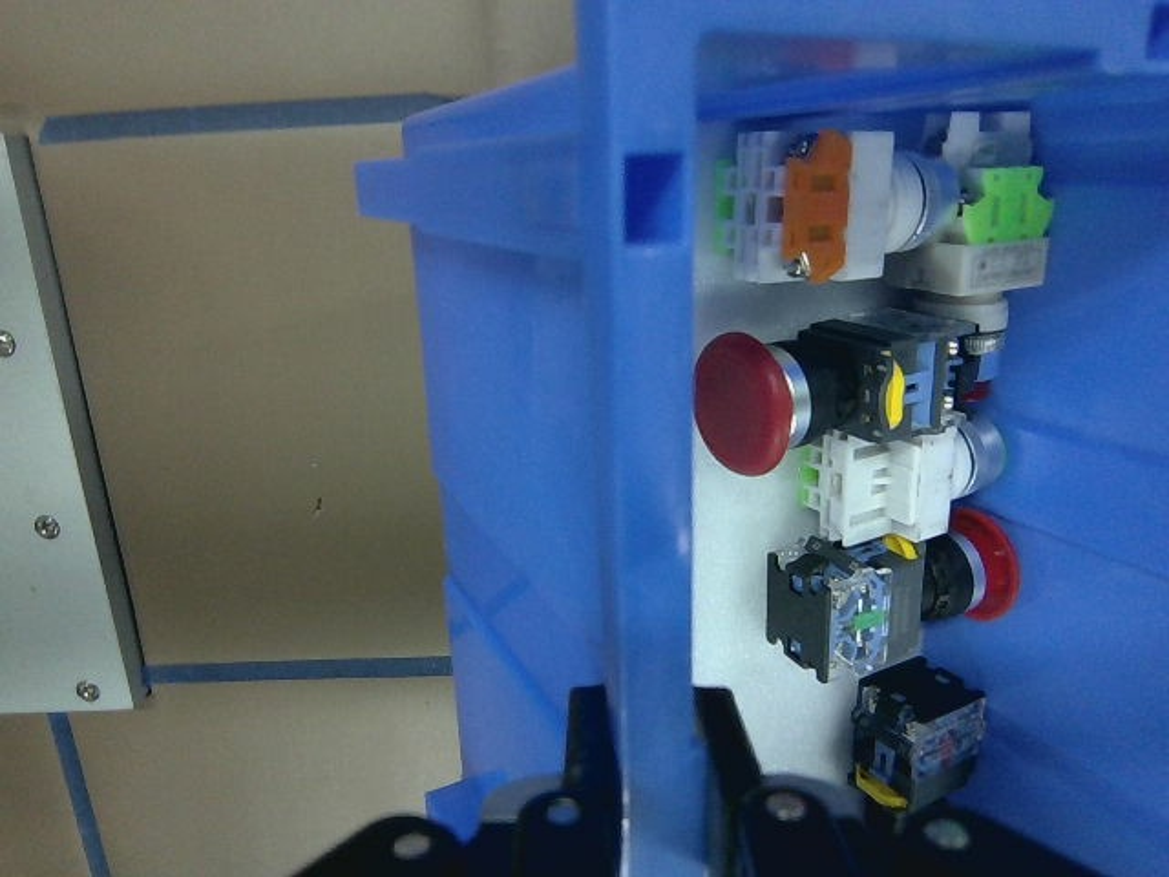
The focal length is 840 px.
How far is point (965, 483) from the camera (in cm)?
27.3
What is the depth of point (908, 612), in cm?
27.7
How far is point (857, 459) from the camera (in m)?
0.260
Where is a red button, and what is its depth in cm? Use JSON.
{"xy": [744, 402], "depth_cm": 24.1}
